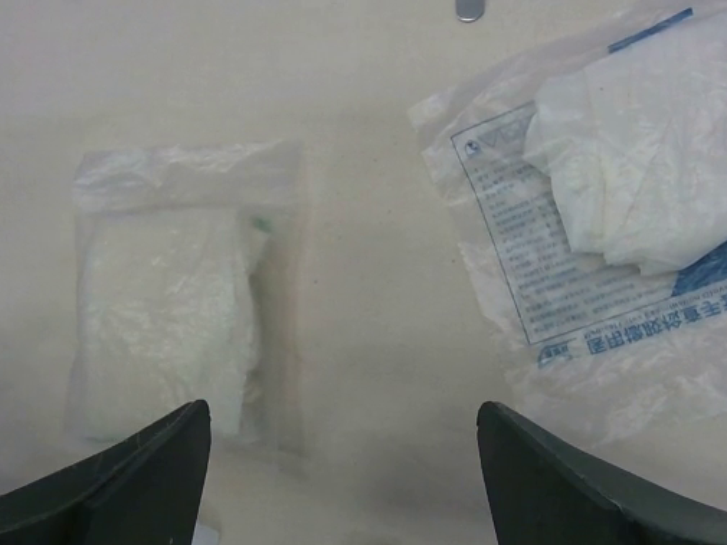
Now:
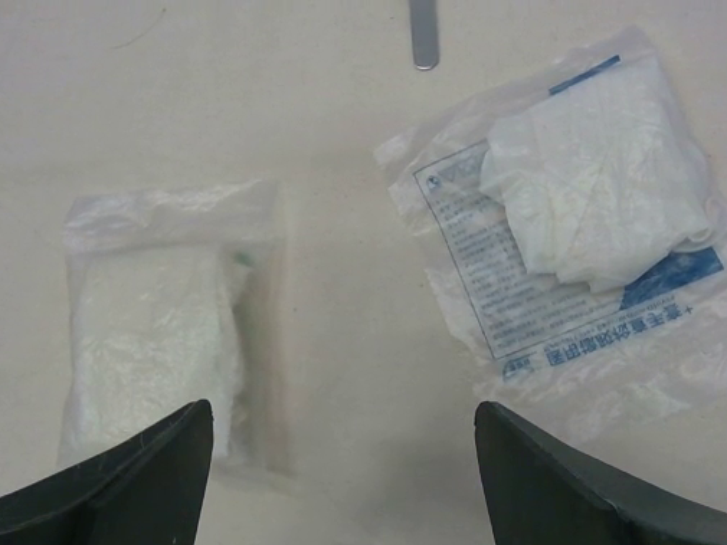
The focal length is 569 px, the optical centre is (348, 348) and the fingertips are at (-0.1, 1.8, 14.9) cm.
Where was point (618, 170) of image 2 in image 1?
[681, 140]
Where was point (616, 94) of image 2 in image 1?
[686, 53]
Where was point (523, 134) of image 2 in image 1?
[576, 96]
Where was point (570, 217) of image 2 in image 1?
[624, 192]
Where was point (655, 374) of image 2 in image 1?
[707, 368]
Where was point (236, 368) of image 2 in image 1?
[251, 342]
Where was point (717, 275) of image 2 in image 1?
out of view
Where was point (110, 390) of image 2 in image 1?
[116, 359]
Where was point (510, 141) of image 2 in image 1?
[561, 104]
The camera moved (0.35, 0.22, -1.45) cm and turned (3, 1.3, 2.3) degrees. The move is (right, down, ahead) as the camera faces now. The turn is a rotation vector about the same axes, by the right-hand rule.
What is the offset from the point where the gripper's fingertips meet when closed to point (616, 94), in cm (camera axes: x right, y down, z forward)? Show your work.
Same point in image 1: (686, 53)
Lens distortion: small
With the camera's turn undone = (686, 53) rotated by (-3, -1.3, -2.3) degrees = (649, 81)
Parallax in x = 649 - 616 = 33 px
Pixels from centre = 649 - 348 = 301 px
Depth = (focal length * move right - pixels from centre * move ahead) / parallax = (569 * 0.35 - 301 * (-1.45)) / 33 = (199.15 - (-436.45)) / 33 = 635.6 / 33 = 19.3 cm
Right of the camera ~ 9.2 cm
Down from the camera ~ -8.7 cm
Offset = (right, down, depth) - fingertips = (9.2, -8.7, 19.3) - (-0.1, 1.8, 14.9) = (9.3, -10.5, 4.4) cm
Between the fingers? no
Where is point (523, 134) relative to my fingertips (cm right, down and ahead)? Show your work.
Same point in image 1: (576, 96)
Lens distortion: small
With the camera's turn undone = (576, 96) rotated by (-3, -1.3, -2.3) degrees = (547, 124)
Parallax in x = 547 - 523 = 24 px
Pixels from centre = 547 - 348 = 199 px
Depth = (focal length * move right - pixels from centre * move ahead) / parallax = (569 * 0.35 - 199 * (-1.45)) / 24 = (199.15 - (-288.55)) / 24 = 487.7 / 24 = 20.3 cm
Right of the camera = (x - centre x) * depth / focal length = (523 - 348) * 20.3 / 569 = 6.2 cm
Down from the camera = (y - centre y) * depth / focal length = (134 - 348) * 20.3 / 569 = -7.6 cm
Offset = (right, down, depth) - fingertips = (6.2, -7.6, 20.3) - (-0.1, 1.8, 14.9) = (6.3, -9.4, 5.4) cm
Between the fingers? no
